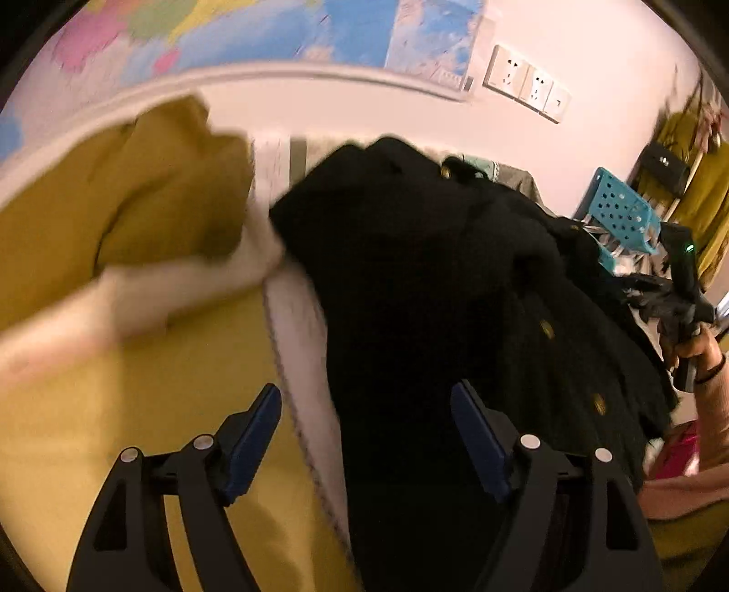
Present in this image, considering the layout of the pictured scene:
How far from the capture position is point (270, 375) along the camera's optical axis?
0.549 ft

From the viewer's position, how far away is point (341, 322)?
191 millimetres

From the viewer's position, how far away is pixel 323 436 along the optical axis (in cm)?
15.2

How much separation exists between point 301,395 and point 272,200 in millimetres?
213

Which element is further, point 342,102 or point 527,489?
point 342,102

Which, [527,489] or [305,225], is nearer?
[527,489]

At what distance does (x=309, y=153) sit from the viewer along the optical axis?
0.320 m

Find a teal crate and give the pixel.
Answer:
(627, 213)

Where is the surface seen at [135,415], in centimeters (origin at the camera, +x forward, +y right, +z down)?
(12.5, -14.5, 6.5)

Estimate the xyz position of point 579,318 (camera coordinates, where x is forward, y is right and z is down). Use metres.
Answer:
(0.213, 0.206, 0.006)

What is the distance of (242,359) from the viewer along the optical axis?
16.9 centimetres

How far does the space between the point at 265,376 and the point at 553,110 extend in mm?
682

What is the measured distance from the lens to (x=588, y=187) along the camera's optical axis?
0.628 m

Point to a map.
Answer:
[255,32]

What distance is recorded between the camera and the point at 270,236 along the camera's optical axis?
21.3cm

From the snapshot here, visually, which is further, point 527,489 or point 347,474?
point 347,474

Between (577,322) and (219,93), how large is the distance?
455 mm

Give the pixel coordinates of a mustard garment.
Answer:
(136, 191)

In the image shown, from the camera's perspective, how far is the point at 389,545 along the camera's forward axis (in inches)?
4.38

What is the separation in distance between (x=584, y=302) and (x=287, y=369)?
279 mm
